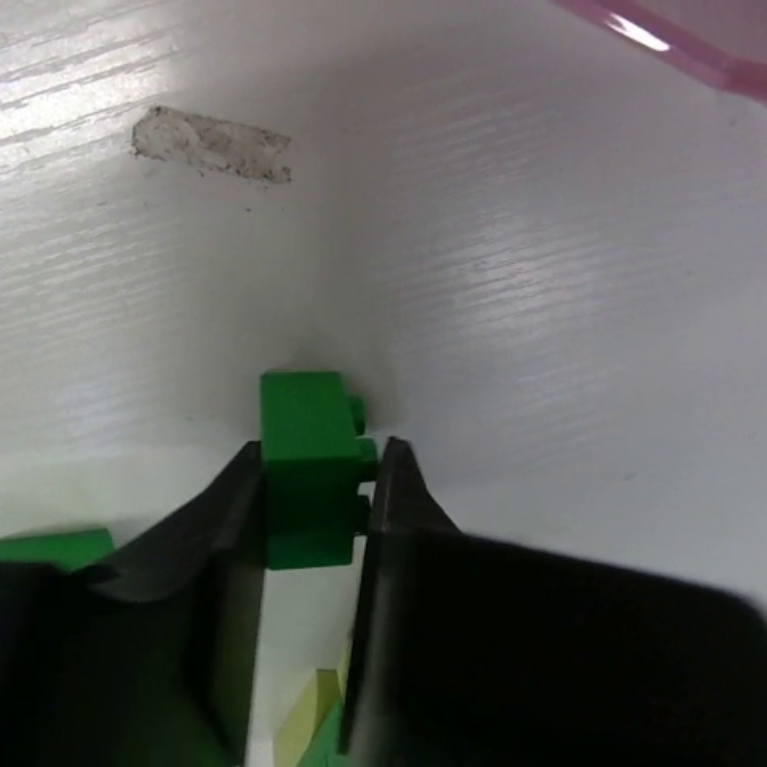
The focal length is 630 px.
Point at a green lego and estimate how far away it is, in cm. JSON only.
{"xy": [309, 419], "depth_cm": 13.3}
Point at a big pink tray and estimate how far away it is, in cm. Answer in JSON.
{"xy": [700, 45], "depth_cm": 11.6}
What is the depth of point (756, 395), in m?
0.167
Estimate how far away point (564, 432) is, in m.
0.167
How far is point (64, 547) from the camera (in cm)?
16.4
